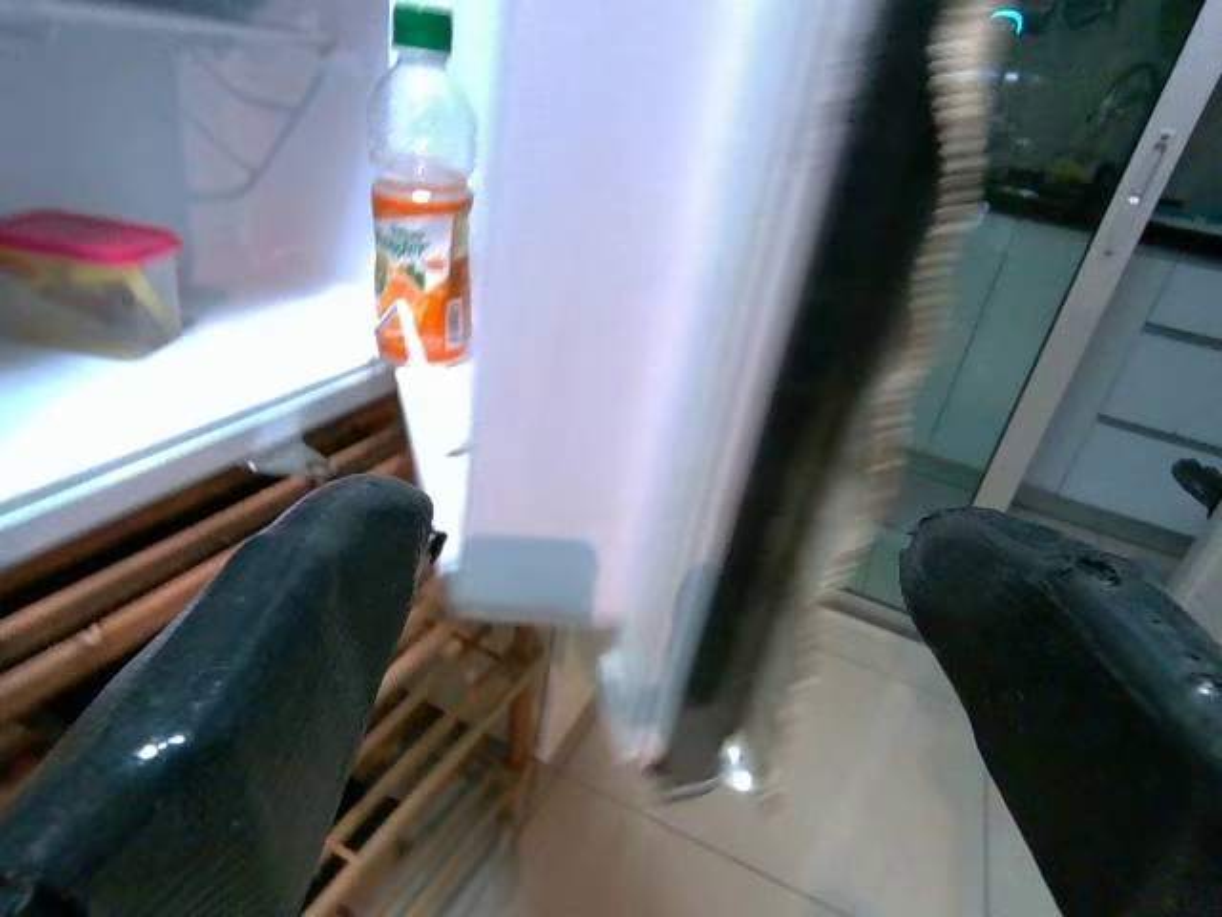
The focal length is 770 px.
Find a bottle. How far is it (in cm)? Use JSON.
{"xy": [424, 190], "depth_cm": 41.3}
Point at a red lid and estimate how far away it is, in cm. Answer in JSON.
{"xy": [92, 237], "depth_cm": 44.1}
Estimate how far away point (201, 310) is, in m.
0.522
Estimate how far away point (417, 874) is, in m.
0.816
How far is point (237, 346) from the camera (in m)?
0.480
